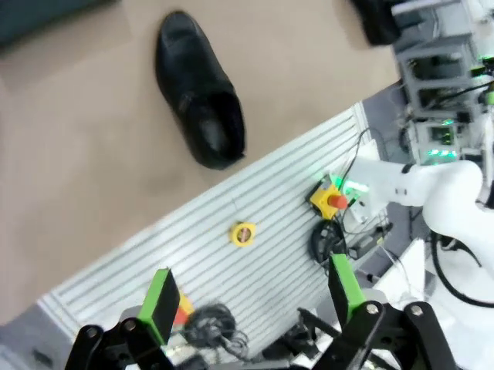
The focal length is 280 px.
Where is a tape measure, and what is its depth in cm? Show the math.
Location: (242, 231)
Edges: (242, 222), (242, 247)
Span in pixels = 247 - 222 = 25 px
Real span ≈ 6.2 cm
Distance = focal length × real span / span in pixels = 280 × 6.2 / 25 = 69.4 cm
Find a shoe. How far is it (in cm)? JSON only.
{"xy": [196, 86], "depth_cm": 36.8}
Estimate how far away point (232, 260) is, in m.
0.701
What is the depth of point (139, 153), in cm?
41.7
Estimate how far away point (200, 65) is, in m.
0.378
